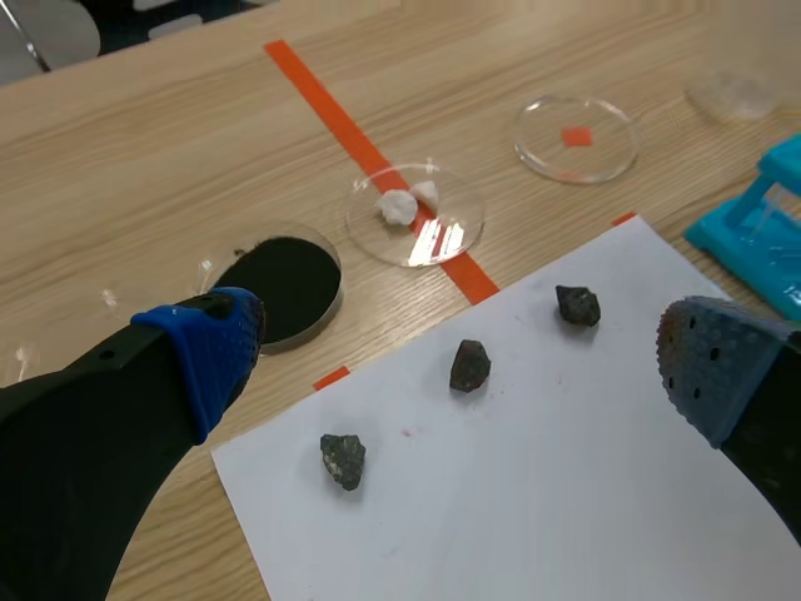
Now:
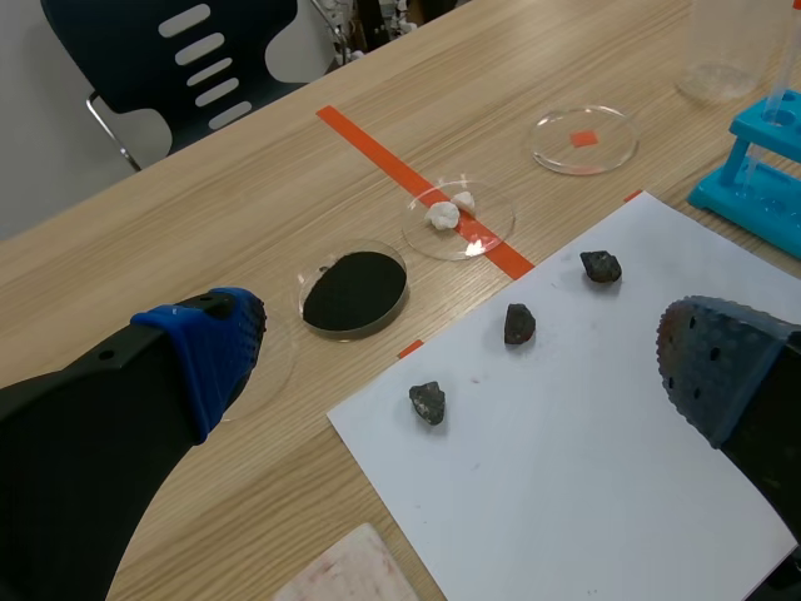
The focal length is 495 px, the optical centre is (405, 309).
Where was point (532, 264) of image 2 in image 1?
[496, 287]
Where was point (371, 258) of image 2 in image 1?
[300, 248]
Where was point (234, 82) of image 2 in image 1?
out of view
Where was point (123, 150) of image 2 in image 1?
[30, 46]
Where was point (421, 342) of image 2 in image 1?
[346, 370]
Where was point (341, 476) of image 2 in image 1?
[217, 543]
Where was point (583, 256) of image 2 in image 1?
[559, 290]
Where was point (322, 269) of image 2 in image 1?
[237, 253]
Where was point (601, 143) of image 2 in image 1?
[595, 146]
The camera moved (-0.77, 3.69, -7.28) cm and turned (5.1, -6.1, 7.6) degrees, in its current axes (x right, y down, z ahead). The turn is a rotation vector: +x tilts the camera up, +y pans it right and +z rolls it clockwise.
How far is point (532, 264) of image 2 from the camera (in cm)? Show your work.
In image 1: (496, 287)
Lens distortion: small
Without the rotation = (496, 287) rotated by (-5.1, 6.1, -7.6) degrees = (551, 315)
Disparity in y = 315 − 264 = 51 px
Pixels from centre = 315 − 309 = 6 px
Depth = (focal length × move down − pixels from centre × move ahead) ÷ disparity = (495 × 3.69 − 6 × (-7.28)) ÷ 51 = (1826.55 − (-43.68)) ÷ 51 = 1870.23 ÷ 51 = 36.7 cm
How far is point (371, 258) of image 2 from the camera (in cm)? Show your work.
In image 1: (300, 248)
Lens distortion: small
Without the rotation = (300, 248) rotated by (-5.1, 6.1, -7.6) degrees = (350, 304)
Disparity in y = 304 − 258 = 46 px
Pixels from centre = 304 − 309 = -5 px
Depth = (focal length × move down − pixels from centre × move ahead) ÷ disparity = (495 × 3.69 − (-5) × (-7.28)) ÷ 46 = (1826.55 − 36.4) ÷ 46 = 1790.15 ÷ 46 = 38.9 cm
